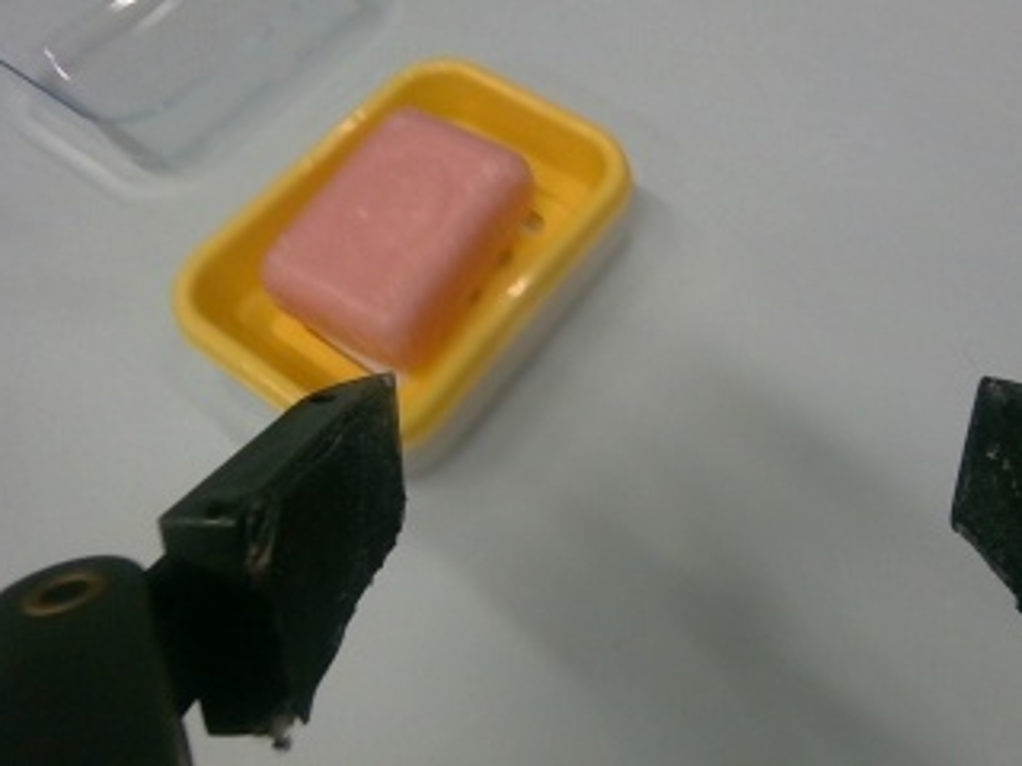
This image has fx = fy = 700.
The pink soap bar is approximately 56 mm in width.
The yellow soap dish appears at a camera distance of 208 mm.
